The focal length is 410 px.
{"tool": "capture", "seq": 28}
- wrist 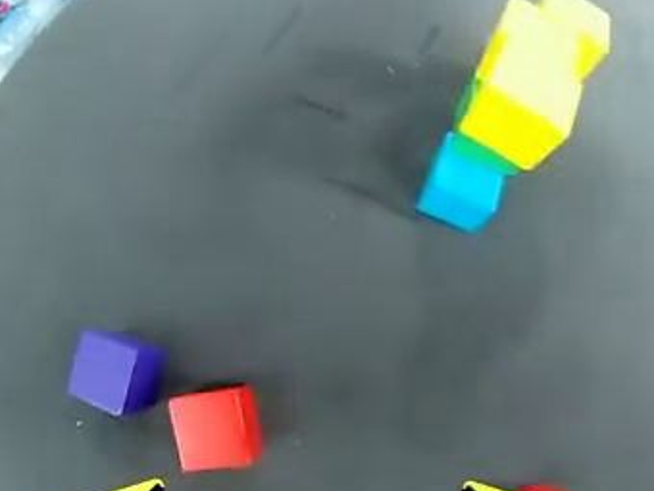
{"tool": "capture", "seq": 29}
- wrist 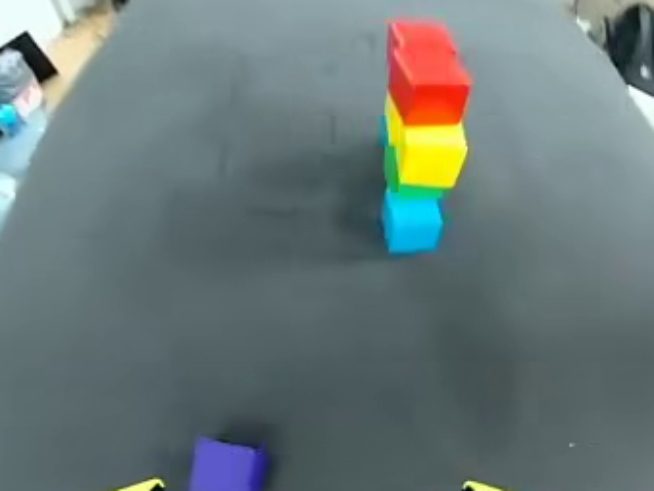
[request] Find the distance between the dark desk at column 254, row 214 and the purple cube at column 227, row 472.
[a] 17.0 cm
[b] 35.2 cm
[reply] [a] 17.0 cm
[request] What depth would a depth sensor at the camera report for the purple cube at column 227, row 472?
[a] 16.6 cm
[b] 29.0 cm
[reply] [a] 16.6 cm
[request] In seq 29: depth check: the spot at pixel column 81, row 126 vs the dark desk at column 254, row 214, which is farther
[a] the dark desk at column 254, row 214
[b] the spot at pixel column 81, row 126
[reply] [b] the spot at pixel column 81, row 126
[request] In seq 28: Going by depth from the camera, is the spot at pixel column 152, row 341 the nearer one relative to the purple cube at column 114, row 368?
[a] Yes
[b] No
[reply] [b] No
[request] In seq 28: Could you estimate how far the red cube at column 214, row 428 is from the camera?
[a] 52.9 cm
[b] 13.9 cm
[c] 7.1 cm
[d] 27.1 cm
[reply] [b] 13.9 cm
